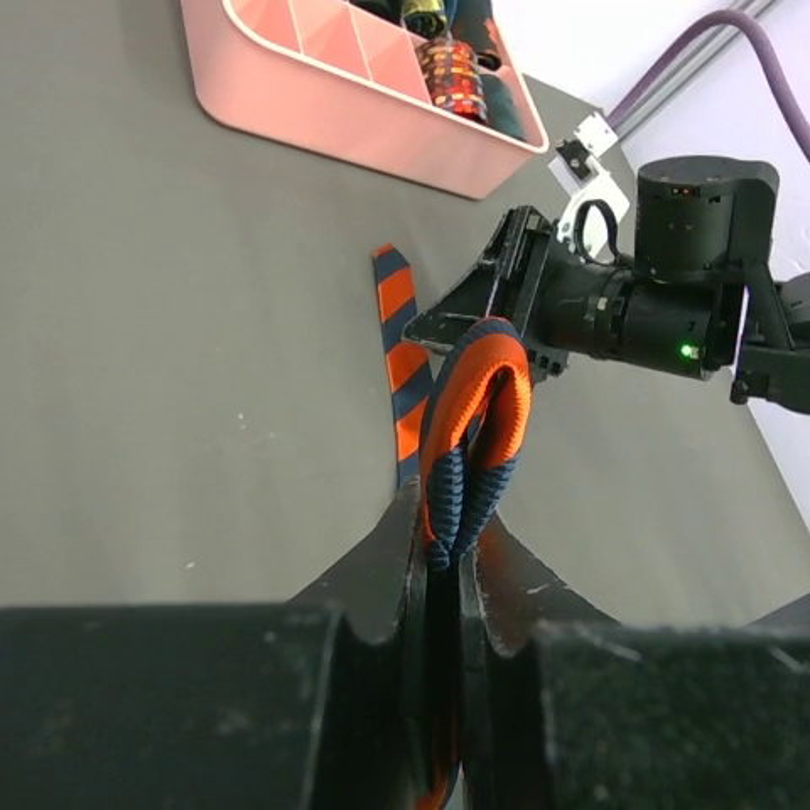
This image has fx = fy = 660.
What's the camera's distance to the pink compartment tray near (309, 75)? around 0.451 m
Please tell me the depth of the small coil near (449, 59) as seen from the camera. around 0.549 m
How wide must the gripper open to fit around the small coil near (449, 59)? around 0.045 m
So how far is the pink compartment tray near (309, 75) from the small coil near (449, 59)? around 0.152 m
